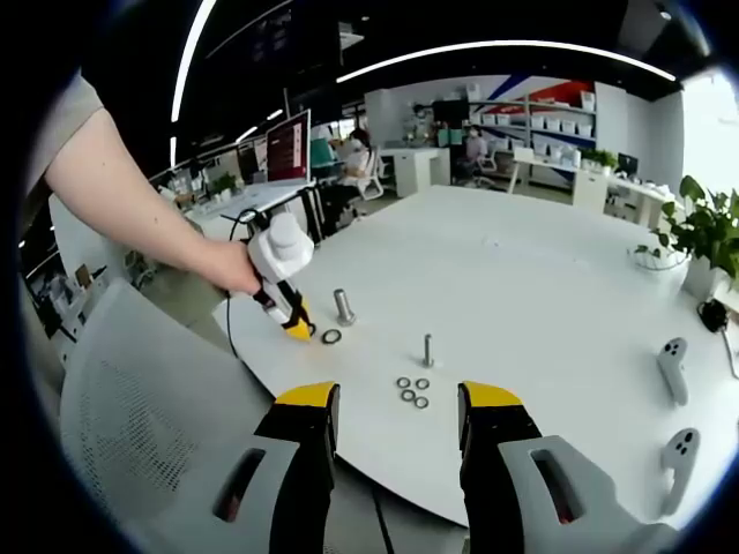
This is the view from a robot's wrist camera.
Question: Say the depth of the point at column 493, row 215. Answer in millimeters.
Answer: 787 mm or so.

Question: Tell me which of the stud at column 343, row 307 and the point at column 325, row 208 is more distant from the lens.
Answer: The point at column 325, row 208, it's more distant.

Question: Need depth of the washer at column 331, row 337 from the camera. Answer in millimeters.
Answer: Roughly 396 mm.

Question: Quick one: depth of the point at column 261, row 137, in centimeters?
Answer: 413.0 cm or so.

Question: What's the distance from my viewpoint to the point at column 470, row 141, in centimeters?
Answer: 374.9 cm from the camera.

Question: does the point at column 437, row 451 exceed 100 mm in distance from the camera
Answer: yes

